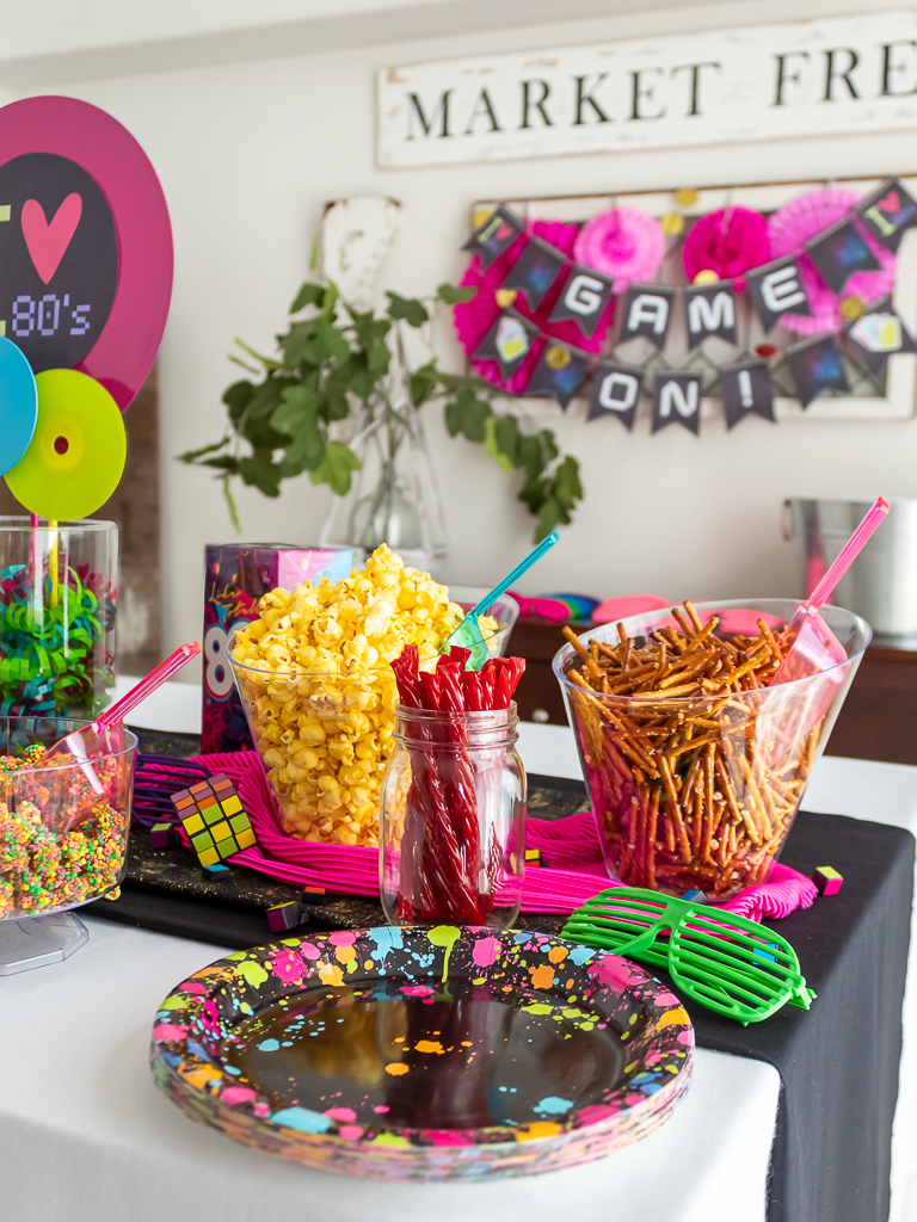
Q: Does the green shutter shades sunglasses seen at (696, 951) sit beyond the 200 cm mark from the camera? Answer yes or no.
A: no
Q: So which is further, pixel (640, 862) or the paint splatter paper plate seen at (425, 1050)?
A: pixel (640, 862)
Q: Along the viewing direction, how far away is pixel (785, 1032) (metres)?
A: 0.798 m
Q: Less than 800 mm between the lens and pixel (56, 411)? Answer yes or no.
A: no
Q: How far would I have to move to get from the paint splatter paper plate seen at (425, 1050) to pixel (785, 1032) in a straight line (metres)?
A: 0.177 m
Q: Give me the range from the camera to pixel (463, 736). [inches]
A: 33.8 in
